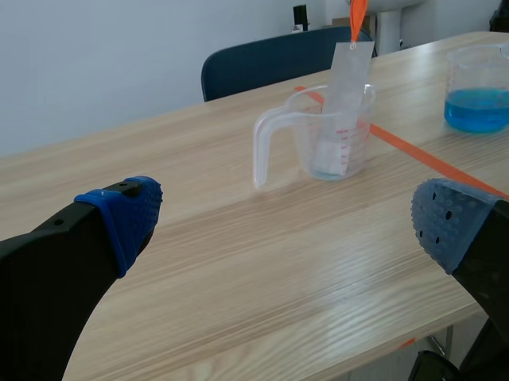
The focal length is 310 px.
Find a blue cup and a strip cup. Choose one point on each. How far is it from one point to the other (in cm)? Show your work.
Blue cup: at (479, 98), depth ~ 36.8 cm
Strip cup: at (330, 131), depth ~ 30.5 cm
Offset across the image ~ 19.9 cm
Depth offset = 36.8 - 30.5 = 6.3 cm
Distance = sqrt(offset across the image**2 + depth offset**2) = sqrt(19.9**2 + 6.3**2) = 20.9 cm
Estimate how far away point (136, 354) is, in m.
0.22
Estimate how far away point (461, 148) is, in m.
0.37
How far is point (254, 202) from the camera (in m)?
0.35
